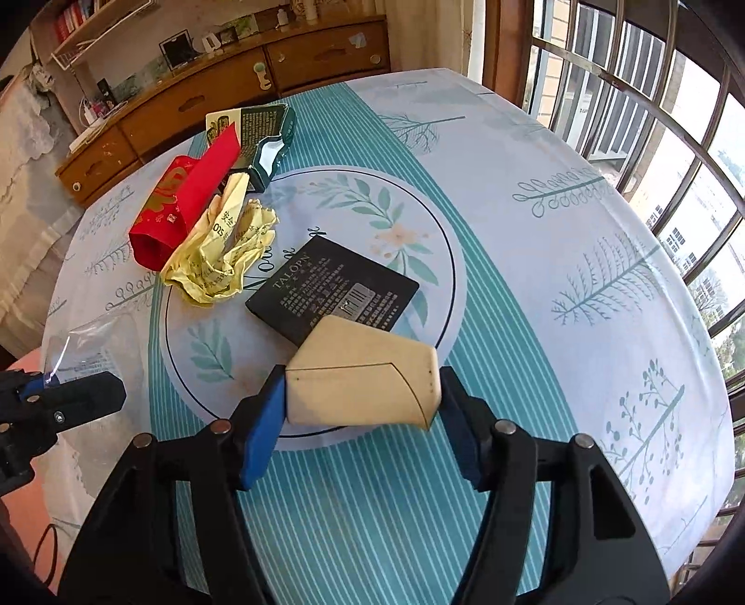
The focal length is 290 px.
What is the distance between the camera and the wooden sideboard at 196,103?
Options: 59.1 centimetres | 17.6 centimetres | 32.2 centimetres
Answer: 59.1 centimetres
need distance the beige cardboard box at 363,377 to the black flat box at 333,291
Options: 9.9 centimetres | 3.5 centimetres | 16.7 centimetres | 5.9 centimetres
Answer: 5.9 centimetres
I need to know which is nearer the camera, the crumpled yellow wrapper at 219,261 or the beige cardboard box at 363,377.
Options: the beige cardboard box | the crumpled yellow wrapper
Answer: the beige cardboard box
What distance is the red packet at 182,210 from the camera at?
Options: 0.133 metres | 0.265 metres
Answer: 0.133 metres
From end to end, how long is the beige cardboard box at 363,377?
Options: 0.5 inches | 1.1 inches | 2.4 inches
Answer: 2.4 inches
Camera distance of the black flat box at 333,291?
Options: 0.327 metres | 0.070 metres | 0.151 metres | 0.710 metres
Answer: 0.151 metres
